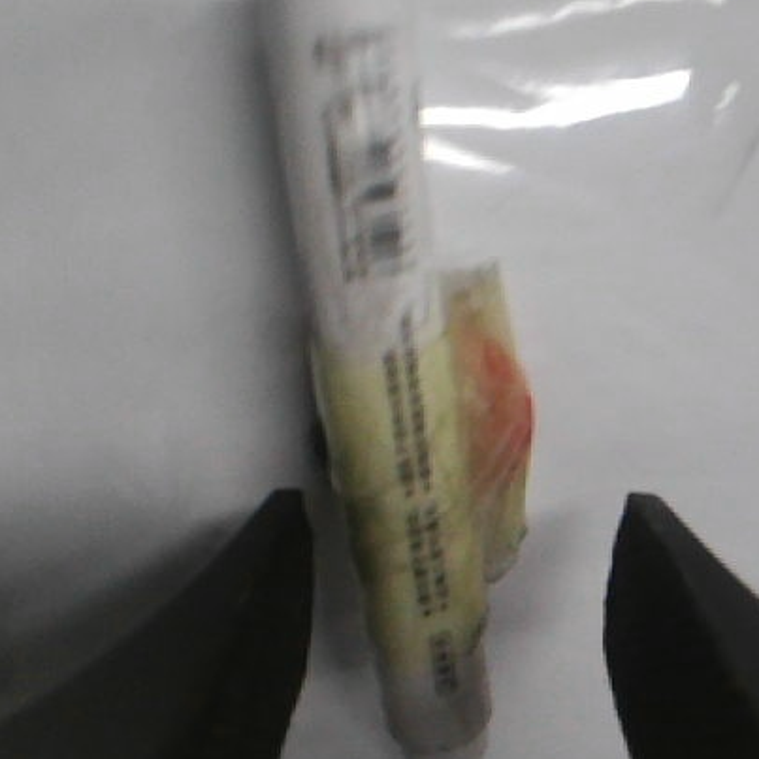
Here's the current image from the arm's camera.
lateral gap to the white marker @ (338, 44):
0.012 meters to the left
